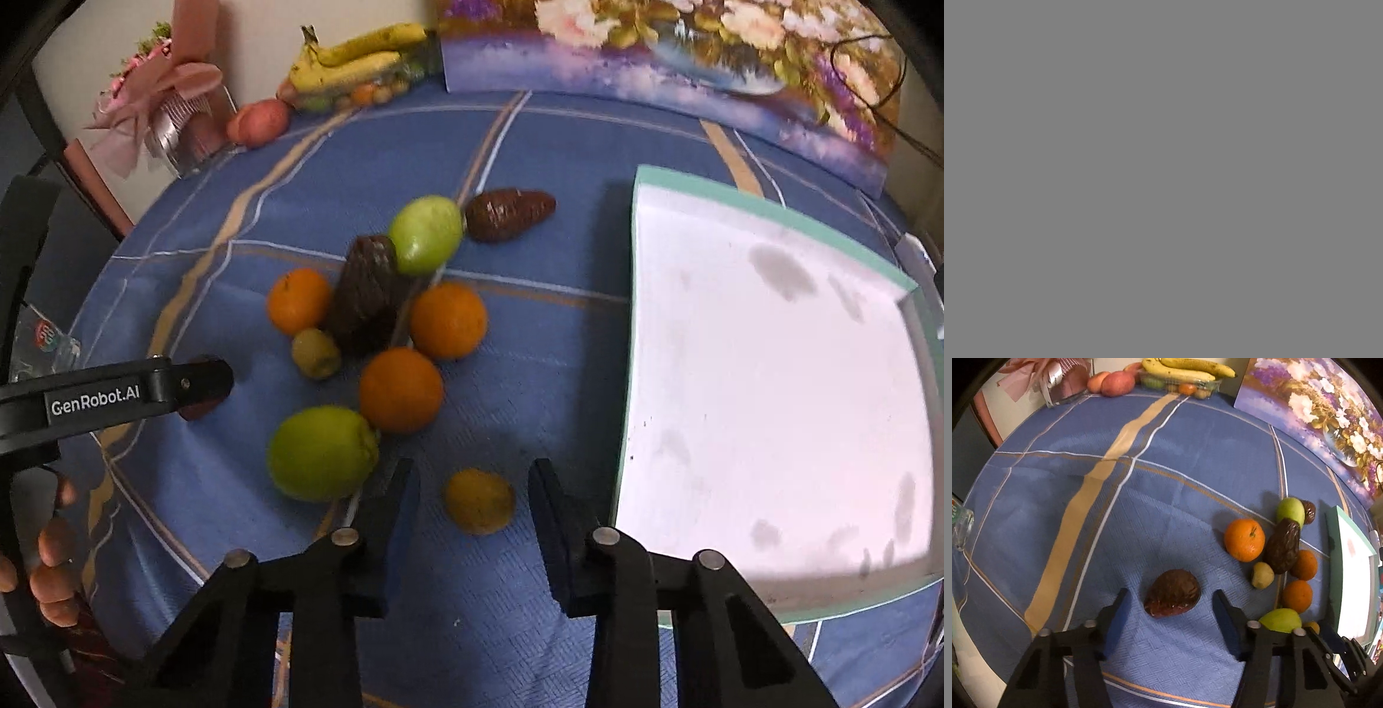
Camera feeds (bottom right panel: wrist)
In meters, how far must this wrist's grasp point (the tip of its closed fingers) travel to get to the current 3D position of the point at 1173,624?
0.03

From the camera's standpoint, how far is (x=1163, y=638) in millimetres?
123

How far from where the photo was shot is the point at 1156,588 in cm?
11.7

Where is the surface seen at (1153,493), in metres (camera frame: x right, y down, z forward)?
(-0.017, -0.054, 0.160)

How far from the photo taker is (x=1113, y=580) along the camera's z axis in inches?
5.26

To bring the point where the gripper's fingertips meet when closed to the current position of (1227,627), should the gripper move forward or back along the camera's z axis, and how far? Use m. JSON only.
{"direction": "back", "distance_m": 0.046}

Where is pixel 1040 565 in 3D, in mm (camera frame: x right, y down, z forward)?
(-131, 18, 128)

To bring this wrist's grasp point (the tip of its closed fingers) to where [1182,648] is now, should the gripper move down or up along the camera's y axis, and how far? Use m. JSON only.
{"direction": "down", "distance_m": 0.051}

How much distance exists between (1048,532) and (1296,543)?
9.81 inches

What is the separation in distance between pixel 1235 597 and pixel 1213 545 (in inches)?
2.13

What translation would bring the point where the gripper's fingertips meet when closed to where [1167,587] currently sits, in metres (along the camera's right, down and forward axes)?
(-0.001, -0.007, -0.018)

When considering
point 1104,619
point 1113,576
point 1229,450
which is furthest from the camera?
point 1229,450

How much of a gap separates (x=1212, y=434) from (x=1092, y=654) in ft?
0.91

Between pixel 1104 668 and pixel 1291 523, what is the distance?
0.709ft

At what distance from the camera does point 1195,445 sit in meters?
0.19

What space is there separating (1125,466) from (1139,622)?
0.527ft

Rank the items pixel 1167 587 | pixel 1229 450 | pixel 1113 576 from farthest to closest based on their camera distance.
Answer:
pixel 1229 450, pixel 1113 576, pixel 1167 587

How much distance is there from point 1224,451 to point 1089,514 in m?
0.19

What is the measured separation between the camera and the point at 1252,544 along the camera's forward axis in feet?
0.42

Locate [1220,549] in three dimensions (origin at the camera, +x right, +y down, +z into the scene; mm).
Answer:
(47, 2, 150)

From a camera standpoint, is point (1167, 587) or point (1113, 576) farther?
point (1113, 576)

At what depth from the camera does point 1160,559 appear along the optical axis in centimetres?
14.2

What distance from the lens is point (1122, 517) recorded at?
150 millimetres

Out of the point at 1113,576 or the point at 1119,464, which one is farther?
the point at 1119,464

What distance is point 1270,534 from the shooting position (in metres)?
0.16

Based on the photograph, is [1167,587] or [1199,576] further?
[1199,576]

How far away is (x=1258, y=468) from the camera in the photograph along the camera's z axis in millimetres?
189
